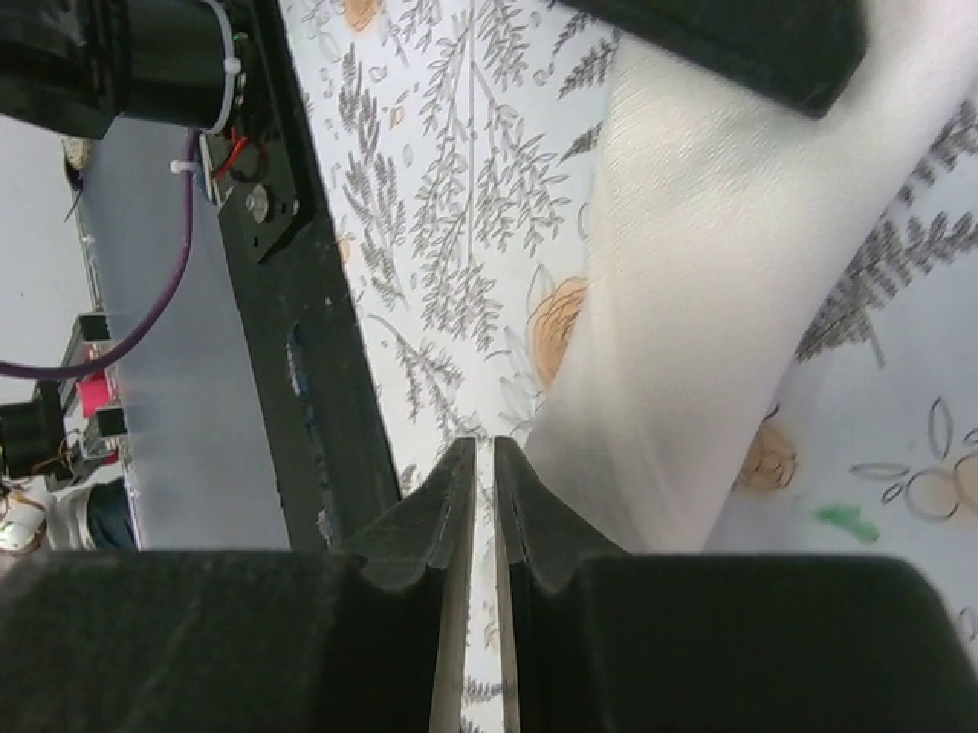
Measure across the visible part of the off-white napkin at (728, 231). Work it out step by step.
Physical size ≈ 5.3 cm
Edge pixels: (601, 158), (828, 289)
Size in pixels = √((828 − 601)² + (289 − 158)²) = 262 px
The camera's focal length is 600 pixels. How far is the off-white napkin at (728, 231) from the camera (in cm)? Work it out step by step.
Depth = focal length × physical size ÷ size in pixels = 600 × 5.3 ÷ 262 = 12.1 cm
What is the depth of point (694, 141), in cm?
11.7
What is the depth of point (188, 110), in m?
0.30
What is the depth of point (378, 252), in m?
0.25
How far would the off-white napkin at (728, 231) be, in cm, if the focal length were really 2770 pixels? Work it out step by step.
Depth = focal length × physical size ÷ size in pixels = 2770 × 5.3 ÷ 262 = 56.0 cm
